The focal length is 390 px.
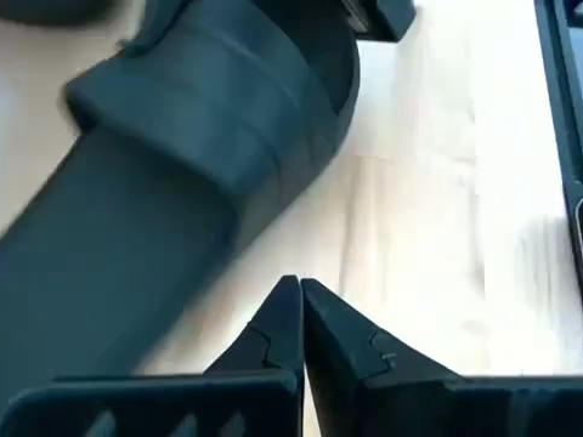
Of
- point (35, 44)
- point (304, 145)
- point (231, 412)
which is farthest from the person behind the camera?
point (35, 44)

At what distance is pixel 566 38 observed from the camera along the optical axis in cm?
26.9

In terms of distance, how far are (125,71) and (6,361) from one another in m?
0.11

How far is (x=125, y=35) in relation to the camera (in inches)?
10.06

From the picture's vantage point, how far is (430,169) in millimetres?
219

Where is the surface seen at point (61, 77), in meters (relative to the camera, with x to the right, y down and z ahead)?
(-0.145, -0.089, 0.238)

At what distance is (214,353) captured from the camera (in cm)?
17.2

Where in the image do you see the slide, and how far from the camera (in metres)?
[152,182], 0.140 metres

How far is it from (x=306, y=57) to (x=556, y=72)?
0.591ft

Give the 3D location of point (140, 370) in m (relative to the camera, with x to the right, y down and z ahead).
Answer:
(-0.054, 0.055, 0.137)

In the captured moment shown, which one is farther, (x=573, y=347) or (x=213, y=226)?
(x=573, y=347)

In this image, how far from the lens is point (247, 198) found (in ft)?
0.48

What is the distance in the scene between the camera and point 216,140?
14.2 cm

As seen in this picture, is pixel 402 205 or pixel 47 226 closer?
pixel 47 226

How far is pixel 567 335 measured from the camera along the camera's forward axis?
0.600 feet

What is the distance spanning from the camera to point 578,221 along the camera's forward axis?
20.3 centimetres

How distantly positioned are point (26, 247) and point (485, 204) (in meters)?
0.21

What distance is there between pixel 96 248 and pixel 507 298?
0.18m
